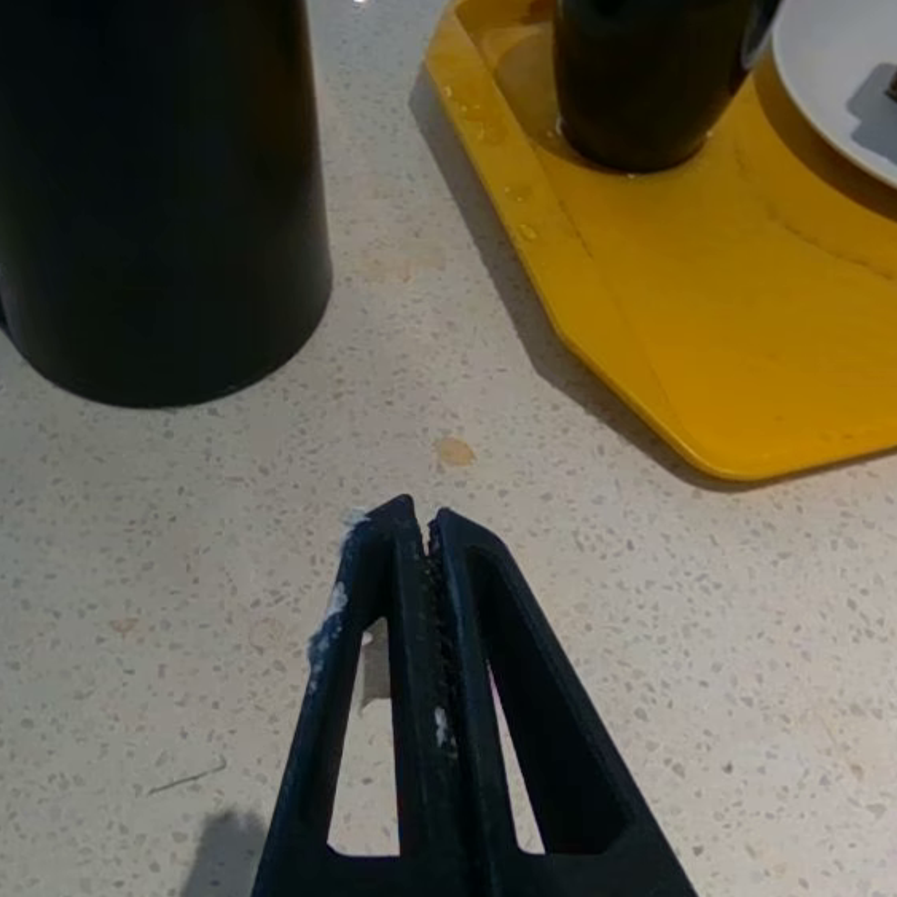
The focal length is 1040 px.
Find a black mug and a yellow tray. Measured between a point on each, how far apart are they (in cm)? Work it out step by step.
Black mug: at (655, 53), depth ≈ 39.7 cm
Yellow tray: at (818, 324), depth ≈ 41.1 cm
Gap across the image ≈ 12.2 cm
Depth gap = 41.1 - 39.7 = 1.4 cm
Distance = sqrt(gap across the image^2 + depth gap^2) = sqrt(12.2^2 + 1.4^2) = 12.3 cm
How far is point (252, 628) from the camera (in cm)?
34.8
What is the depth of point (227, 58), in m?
0.293
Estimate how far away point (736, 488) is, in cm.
37.5
